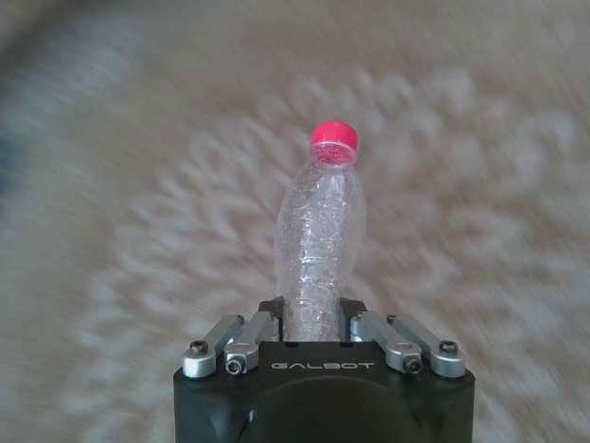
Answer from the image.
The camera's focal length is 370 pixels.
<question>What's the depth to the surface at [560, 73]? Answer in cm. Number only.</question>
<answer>31.0</answer>
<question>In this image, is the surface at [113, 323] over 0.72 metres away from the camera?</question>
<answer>no</answer>
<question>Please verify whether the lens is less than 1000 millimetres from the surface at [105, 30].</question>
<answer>yes</answer>
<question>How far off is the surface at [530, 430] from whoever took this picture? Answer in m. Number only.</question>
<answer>0.197</answer>
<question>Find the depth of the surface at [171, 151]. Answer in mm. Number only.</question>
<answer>432</answer>
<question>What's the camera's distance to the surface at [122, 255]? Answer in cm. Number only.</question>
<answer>37.0</answer>
